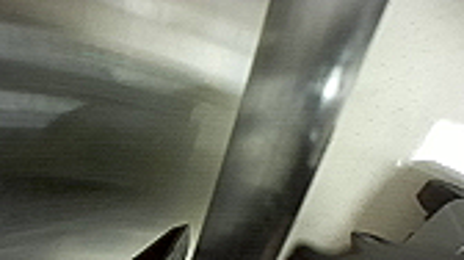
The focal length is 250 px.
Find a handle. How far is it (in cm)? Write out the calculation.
Location: (291, 125)
Edges: (241, 108), (325, 144)
Span in pixels = √((325 − 241)² + (144 − 108)²) = 91 px
True span ≈ 3.6 cm
Depth = focal length × true span / span in pixels = 250 × 3.6 / 91 = 9.9 cm
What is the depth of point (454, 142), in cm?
64.2
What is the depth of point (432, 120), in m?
0.65
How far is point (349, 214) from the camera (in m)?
0.77
